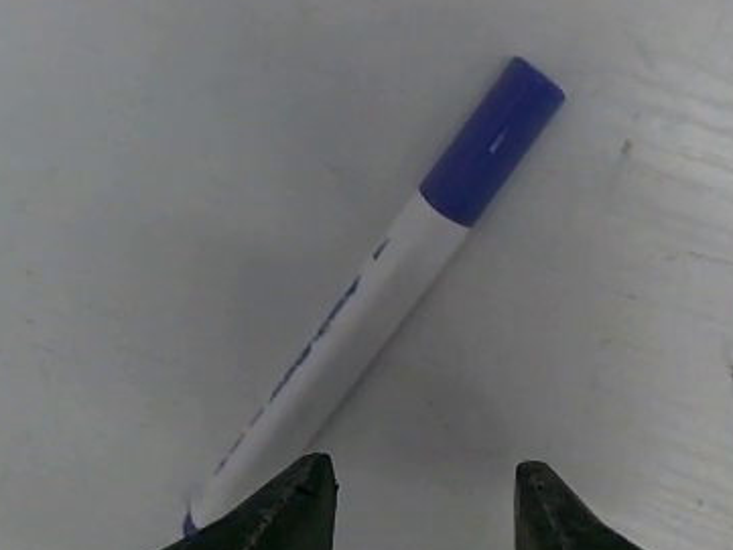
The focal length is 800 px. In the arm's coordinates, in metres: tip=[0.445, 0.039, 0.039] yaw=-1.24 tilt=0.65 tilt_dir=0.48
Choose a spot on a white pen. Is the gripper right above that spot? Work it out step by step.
White pen: pixel (520, 102)
Spot straight below the gripper: (437, 442)
Gap right in the picture ≈ 0.017 m
Gap up in the picture ≈ 0.068 m
Picture right, in the arm's axes = (cos(yaw), sin(yaw)) = (cos(-1.24), sin(-1.24)) = (0.325, -0.946)
Picture up, in the arm's axes = (-sin(yaw), cos(yaw)) = (0.946, 0.325)
Move = gap right × picture right + gap up × picture up = 0.017 × (0.325, -0.946) + 0.068 × (0.946, 0.325) = (0.070, 0.006) m
Target = tip + move = (0.445, 0.039) + (0.070, 0.006) = (0.515, 0.045) m
Distance to move = √(0.070² + 0.006²) = 0.070 m
Lined up (within 0.02 m)? 0.070 ≥ 0.02, so no
